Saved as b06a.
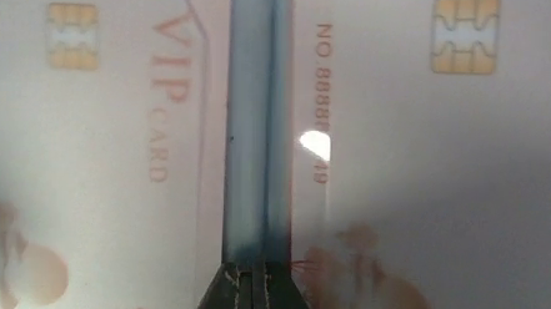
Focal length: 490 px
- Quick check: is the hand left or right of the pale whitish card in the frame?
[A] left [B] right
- B
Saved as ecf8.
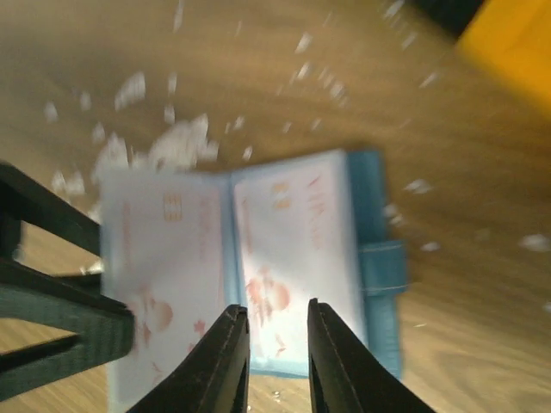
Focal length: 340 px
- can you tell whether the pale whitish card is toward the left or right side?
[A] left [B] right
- A
